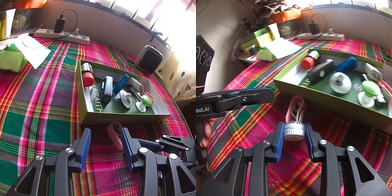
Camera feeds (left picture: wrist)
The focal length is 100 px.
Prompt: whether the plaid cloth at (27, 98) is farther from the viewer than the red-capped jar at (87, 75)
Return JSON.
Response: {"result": false}

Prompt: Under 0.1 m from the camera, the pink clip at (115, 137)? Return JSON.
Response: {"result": false}

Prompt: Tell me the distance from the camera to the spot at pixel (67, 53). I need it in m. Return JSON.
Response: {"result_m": 0.29}

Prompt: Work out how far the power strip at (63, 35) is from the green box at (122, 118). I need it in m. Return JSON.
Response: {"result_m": 0.40}

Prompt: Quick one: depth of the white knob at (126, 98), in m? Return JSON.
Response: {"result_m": 0.21}

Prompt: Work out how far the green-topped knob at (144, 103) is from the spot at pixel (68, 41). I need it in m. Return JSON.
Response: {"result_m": 0.38}

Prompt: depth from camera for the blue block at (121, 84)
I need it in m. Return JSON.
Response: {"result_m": 0.24}

